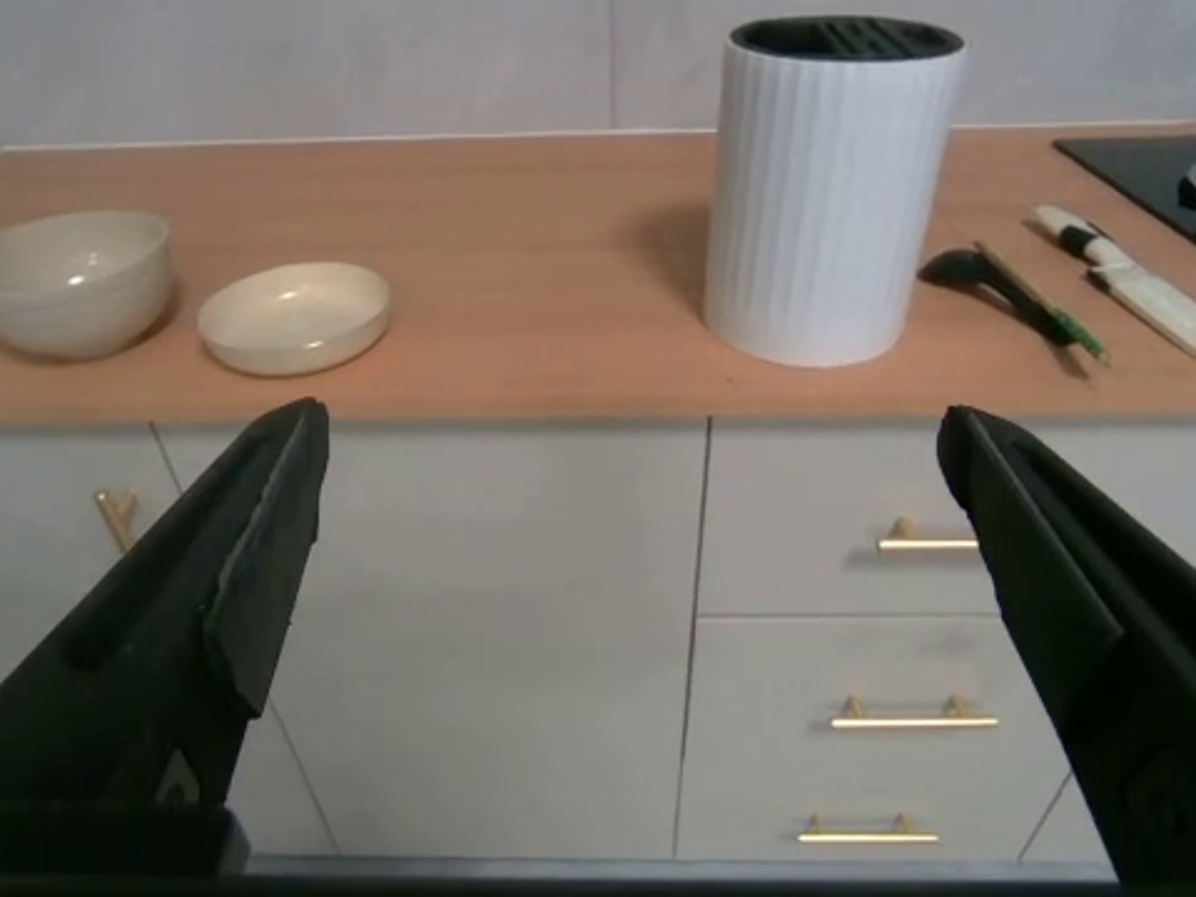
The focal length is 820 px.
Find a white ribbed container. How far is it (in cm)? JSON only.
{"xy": [835, 125], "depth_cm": 44.1}
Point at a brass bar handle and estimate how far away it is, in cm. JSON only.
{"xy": [958, 718], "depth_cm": 71.5}
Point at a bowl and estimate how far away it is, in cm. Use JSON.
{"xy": [93, 307], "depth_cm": 52.1}
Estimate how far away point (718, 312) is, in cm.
54.8
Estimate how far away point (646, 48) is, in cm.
90.2
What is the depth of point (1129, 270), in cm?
62.2
